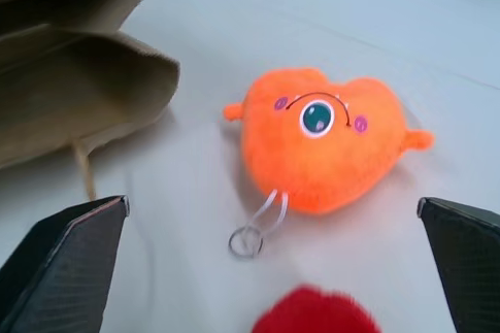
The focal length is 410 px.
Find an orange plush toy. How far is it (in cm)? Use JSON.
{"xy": [322, 140], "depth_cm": 18.5}
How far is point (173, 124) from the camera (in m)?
0.251
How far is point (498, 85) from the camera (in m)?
0.265
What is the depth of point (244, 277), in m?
0.188
